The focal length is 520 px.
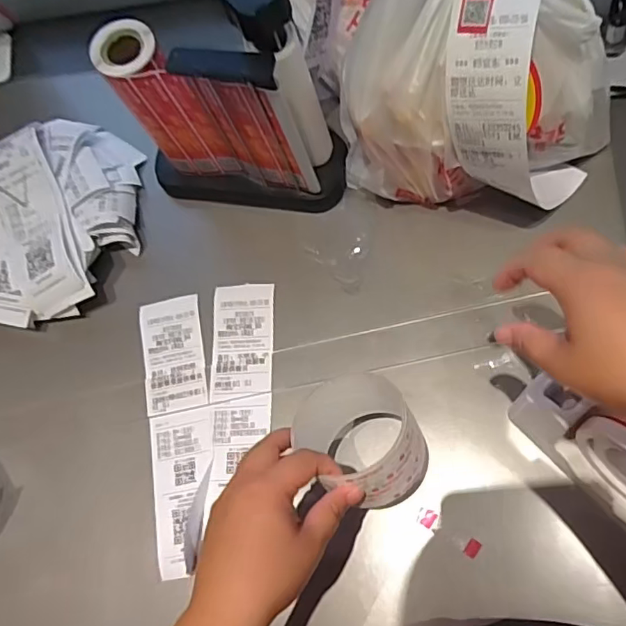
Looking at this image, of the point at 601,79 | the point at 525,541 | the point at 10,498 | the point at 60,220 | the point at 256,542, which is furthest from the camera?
the point at 60,220

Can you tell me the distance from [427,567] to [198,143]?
0.407m

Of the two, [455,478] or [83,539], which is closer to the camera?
[455,478]

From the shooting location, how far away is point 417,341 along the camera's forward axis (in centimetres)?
45.1

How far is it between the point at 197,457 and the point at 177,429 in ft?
0.103

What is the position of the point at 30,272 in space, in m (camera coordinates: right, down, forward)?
(-0.241, -0.025, 0.537)

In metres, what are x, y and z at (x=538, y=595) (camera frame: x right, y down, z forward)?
(0.173, 0.216, 0.346)

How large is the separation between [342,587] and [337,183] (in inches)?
14.01

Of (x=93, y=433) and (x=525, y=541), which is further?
(x=93, y=433)

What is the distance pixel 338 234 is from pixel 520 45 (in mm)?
221

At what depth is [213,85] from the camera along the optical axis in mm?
436

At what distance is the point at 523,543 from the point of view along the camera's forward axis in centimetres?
36.2

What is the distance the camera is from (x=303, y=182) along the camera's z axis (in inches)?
19.69

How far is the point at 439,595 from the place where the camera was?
36.4 cm

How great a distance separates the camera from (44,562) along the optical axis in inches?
19.44

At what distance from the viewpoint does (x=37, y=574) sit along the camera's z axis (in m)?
0.488

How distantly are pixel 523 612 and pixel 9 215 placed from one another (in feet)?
1.892

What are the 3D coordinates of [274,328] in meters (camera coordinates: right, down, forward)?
(-0.029, 0.019, 0.491)

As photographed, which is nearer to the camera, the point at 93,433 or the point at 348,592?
the point at 348,592

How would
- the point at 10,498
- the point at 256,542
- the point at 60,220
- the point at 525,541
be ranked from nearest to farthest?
the point at 256,542 < the point at 525,541 < the point at 10,498 < the point at 60,220

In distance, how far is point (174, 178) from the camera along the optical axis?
1.878ft

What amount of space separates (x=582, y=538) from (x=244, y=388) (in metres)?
0.310

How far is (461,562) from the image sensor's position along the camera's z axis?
0.369m
